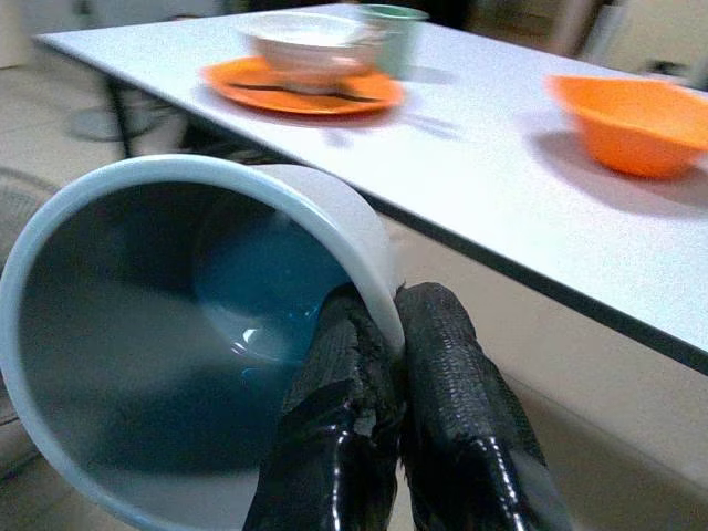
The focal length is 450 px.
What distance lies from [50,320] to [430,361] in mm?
72

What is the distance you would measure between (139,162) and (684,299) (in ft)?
1.186

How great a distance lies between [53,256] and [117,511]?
0.047 m

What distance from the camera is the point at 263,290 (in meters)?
0.144

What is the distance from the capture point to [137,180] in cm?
7.1

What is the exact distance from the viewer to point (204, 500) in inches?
3.52

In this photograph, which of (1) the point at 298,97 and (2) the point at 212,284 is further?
(1) the point at 298,97

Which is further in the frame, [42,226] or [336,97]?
[336,97]

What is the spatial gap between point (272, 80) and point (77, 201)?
495 millimetres

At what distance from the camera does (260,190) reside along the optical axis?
2.72 inches

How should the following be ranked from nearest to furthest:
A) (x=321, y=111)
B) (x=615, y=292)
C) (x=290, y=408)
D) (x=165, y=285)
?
1. (x=290, y=408)
2. (x=165, y=285)
3. (x=615, y=292)
4. (x=321, y=111)

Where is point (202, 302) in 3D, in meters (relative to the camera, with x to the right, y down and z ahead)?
(-0.048, 0.013, 0.144)

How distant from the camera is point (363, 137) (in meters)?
0.457

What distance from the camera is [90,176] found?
0.233ft

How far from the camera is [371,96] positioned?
19.81 inches

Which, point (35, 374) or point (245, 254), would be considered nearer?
point (35, 374)

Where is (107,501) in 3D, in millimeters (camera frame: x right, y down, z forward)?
(-44, 43, 81)

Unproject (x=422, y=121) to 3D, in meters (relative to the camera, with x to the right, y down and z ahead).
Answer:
(0.075, -0.158, 0.504)

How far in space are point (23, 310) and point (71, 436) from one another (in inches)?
0.99

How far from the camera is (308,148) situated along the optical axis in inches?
16.81

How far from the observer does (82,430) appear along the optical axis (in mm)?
87

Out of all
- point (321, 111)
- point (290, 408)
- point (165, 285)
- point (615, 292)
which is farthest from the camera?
point (321, 111)

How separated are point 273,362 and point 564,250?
27.3 cm
